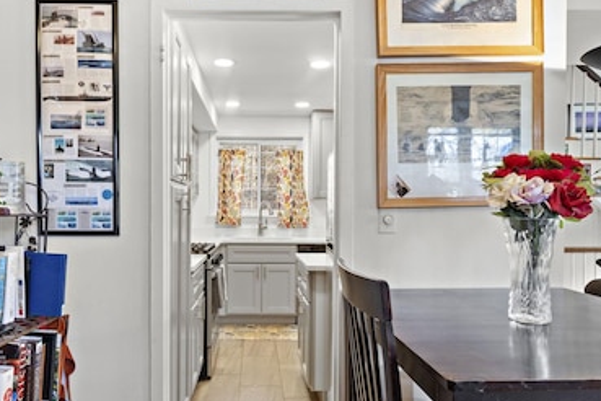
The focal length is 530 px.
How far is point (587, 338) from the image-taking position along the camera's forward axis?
4.42 ft

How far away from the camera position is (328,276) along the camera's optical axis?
2954mm

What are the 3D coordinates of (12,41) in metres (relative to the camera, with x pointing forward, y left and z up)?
(2.09, 1.18, 0.65)

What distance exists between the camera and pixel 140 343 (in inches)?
83.9

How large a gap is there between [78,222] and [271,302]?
140 inches

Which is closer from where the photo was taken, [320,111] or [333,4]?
[333,4]

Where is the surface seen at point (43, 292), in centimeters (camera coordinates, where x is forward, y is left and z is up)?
(176, 89, -32)

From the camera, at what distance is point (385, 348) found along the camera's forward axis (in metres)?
1.17

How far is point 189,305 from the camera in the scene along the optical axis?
2845 mm

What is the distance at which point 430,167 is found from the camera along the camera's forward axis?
2.25 meters

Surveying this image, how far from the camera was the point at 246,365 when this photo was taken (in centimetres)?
410

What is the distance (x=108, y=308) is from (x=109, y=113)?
2.64ft

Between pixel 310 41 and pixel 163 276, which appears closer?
pixel 163 276

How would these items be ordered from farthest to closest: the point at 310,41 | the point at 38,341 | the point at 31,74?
the point at 310,41, the point at 31,74, the point at 38,341

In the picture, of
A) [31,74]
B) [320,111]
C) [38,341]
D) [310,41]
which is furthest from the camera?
[320,111]

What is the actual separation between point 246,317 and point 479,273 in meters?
3.60

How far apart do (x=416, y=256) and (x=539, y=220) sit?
80 centimetres

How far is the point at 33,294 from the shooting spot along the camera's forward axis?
1752 millimetres

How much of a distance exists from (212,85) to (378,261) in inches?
119

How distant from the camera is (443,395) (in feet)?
3.39

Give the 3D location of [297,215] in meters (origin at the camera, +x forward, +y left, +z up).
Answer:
(6.02, 0.05, -0.18)

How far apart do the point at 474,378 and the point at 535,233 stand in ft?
2.10

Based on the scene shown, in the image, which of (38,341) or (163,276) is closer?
(38,341)
